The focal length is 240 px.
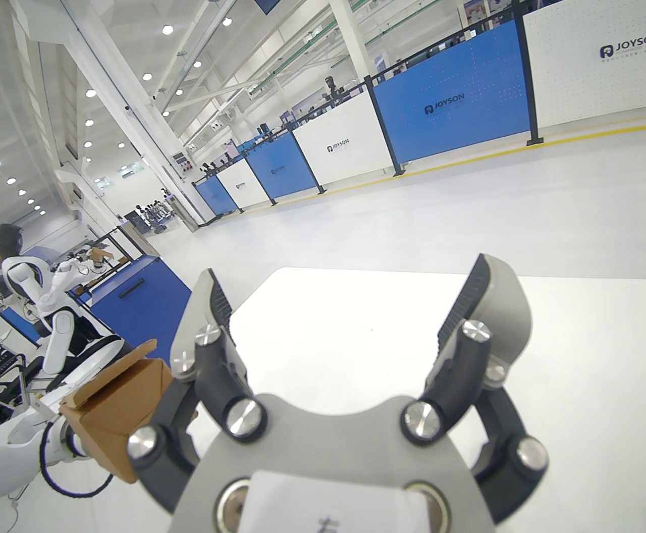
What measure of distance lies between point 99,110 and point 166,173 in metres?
2.360

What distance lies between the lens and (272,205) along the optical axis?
524.2cm

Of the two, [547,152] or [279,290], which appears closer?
[279,290]

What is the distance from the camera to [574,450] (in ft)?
0.825

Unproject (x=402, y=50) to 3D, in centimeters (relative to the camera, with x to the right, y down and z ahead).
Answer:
(109.7, -317.6, 362.6)

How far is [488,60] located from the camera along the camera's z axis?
216.4 cm

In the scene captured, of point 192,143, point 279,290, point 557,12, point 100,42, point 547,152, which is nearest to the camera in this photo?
point 279,290

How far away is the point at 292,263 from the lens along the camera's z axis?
2.546 m

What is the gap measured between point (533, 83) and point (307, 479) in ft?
10.395

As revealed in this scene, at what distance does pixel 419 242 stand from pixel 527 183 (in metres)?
1.022

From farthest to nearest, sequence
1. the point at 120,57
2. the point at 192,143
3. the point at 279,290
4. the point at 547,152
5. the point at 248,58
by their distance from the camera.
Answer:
1. the point at 192,143
2. the point at 248,58
3. the point at 120,57
4. the point at 547,152
5. the point at 279,290

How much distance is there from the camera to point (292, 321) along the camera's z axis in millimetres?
654

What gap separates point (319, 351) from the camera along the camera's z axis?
20.95 inches

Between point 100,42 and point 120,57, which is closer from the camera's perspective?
point 100,42

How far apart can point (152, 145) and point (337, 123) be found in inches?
148.53

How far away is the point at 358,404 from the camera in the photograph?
1.323 feet

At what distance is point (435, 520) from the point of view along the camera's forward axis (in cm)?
4.4

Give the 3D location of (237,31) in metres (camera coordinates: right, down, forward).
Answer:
(-1.876, -4.443, 4.508)

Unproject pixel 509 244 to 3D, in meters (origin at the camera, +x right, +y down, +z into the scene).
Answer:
(1.109, -0.071, 1.503)

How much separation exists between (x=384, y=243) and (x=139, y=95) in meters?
5.189

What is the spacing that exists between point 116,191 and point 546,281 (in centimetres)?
784.6

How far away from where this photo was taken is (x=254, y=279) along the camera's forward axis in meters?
2.618

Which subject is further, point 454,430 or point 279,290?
point 279,290
